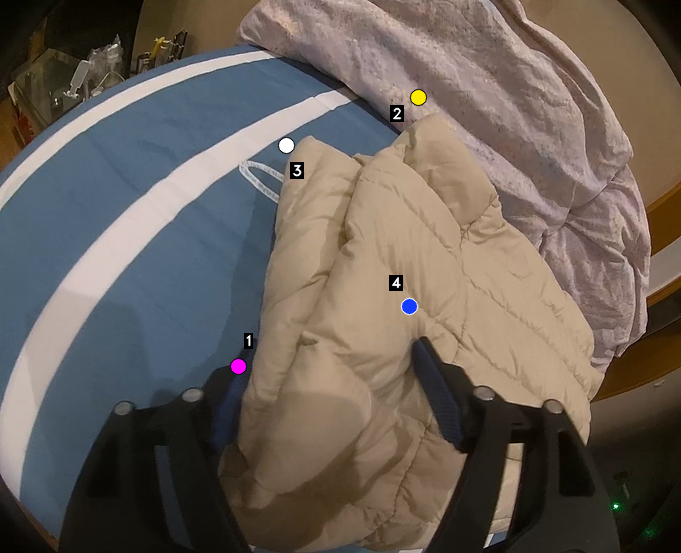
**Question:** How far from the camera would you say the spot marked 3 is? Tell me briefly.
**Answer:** About 19.2 cm.

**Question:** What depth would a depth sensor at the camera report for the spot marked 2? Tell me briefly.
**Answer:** Close to 27.1 cm.

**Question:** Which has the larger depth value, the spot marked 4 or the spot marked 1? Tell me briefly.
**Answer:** The more distant is the spot marked 4.

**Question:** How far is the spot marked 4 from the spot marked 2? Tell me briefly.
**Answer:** Roughly 30.2 cm.

